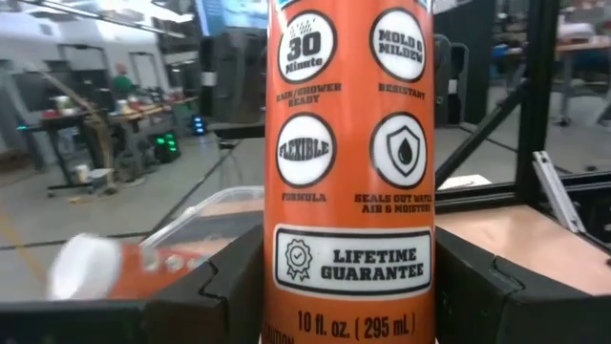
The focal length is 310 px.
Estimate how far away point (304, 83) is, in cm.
7.6
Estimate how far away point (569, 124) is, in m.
3.823
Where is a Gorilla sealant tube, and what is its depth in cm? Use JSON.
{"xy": [350, 182], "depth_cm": 7.0}
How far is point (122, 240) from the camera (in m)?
2.452
